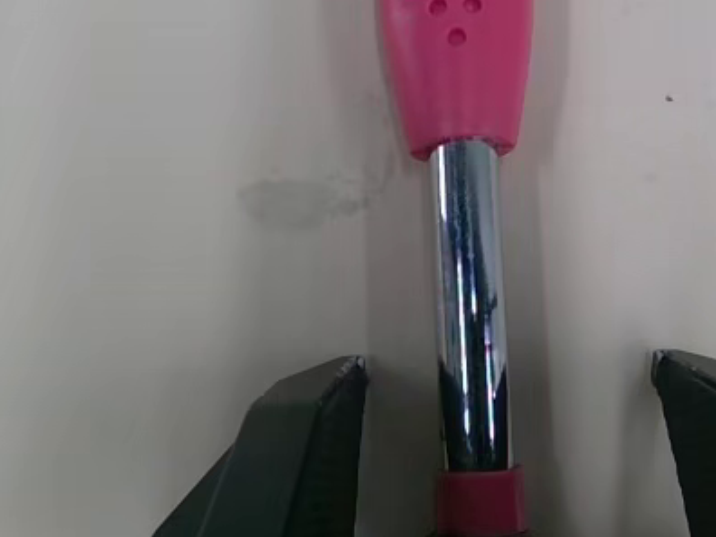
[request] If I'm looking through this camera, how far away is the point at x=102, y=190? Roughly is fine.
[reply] approximately 107 mm
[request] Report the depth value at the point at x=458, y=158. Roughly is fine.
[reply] approximately 100 mm
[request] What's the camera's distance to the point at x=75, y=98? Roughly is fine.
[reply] approximately 110 mm
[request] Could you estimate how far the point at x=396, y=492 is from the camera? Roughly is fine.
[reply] approximately 96 mm
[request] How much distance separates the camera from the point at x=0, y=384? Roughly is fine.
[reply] approximately 103 mm
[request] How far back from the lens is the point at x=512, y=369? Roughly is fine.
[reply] approximately 99 mm
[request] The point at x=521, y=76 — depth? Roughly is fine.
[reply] approximately 101 mm
